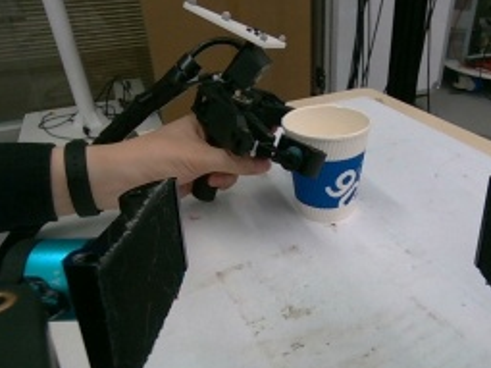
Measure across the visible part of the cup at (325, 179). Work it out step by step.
Real size ~ 11.4 cm
Opposite edges: (325, 105), (325, 222)
Apparent size = 222 - 105 = 117 px
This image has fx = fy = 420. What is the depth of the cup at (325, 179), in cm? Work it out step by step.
Distance = focal length * real size / apparent size = 420 * 11.4 / 117 = 40.9 cm
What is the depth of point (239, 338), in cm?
29.0
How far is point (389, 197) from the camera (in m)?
0.440
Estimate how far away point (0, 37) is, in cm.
203.3
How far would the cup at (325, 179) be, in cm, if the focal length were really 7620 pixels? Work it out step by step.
Distance = focal length * real size / apparent size = 7620 * 11.4 / 117 = 742.5 cm
